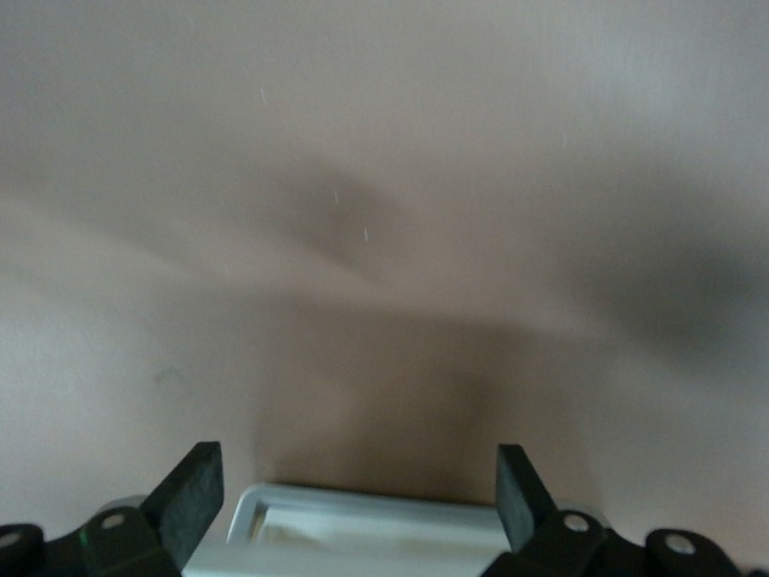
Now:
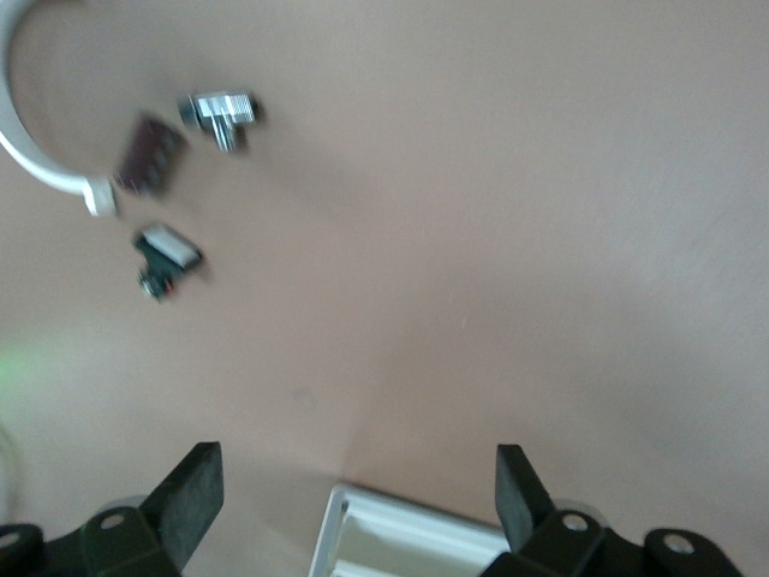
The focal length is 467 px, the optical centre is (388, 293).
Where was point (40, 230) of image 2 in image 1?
out of view
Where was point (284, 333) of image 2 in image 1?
[108, 295]
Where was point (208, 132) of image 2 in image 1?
out of view
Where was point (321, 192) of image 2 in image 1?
[73, 45]
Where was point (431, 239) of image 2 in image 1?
[282, 102]
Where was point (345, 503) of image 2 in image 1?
[262, 507]
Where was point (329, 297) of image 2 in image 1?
[153, 229]
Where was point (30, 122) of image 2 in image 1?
out of view
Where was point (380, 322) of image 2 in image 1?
[241, 257]
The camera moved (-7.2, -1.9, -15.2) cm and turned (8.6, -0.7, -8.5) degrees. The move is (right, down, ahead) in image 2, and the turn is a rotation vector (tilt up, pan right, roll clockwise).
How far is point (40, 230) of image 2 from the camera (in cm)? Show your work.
Match in image 1: out of view, so can't triangulate
Depth ≈ 43.7 cm
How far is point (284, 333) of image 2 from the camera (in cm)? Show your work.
Match in image 1: (108, 295)
Lens distortion: small
Without the rotation = (108, 295) rotated by (-8.6, 0.7, 8.5) degrees = (112, 324)
Parallax in x = 112 − 284 = -172 px
Pixels from centre = 112 − 388 = -276 px
Depth = (focal length × move right − pixels from centre × move ahead) / parallax = (467 × (-7.2) − (-276) × (-15.2)) / (-172) = (-3362.4 − 4195.2) / (-172) = -7557.6 / (-172) = 43.9 cm
